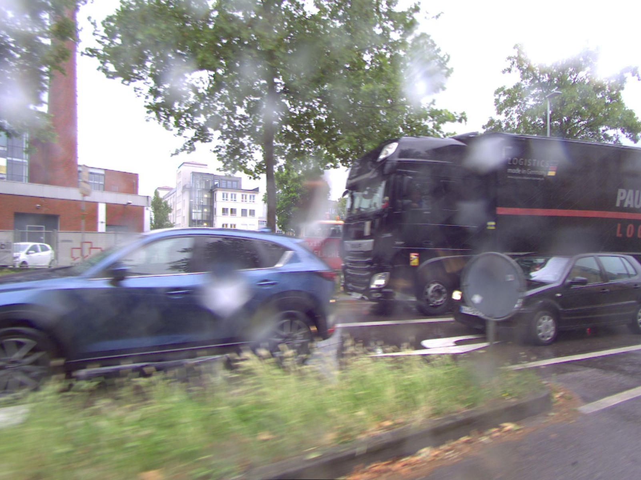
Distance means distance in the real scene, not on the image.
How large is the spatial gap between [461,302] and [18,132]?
18029mm

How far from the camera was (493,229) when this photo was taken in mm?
9167

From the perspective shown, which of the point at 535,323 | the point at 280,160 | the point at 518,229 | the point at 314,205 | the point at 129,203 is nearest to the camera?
the point at 535,323

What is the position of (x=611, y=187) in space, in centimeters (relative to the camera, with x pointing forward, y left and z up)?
(1024, -740, 129)

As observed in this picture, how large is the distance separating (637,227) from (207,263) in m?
11.4

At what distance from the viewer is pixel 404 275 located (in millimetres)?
8197

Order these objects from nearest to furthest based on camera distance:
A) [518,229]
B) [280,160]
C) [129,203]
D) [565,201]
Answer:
[518,229] < [565,201] < [280,160] < [129,203]

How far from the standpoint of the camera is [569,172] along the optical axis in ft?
32.0

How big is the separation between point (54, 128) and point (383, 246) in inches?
571

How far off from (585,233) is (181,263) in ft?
32.3

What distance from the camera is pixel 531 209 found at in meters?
9.44

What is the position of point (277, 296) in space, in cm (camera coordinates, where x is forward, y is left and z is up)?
(470, 52, -65)

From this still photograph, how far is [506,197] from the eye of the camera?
918 cm

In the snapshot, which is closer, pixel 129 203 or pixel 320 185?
pixel 129 203

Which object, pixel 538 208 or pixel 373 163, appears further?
pixel 538 208

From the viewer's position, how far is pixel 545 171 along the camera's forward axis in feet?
31.6

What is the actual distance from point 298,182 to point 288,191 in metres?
1.34

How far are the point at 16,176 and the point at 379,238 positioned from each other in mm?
26733

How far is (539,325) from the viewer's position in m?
6.04

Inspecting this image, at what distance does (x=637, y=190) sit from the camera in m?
10.6

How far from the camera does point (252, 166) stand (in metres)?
16.4

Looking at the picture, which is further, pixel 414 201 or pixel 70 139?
pixel 70 139

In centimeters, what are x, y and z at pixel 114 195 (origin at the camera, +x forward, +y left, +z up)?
(2962, 1565, 322)
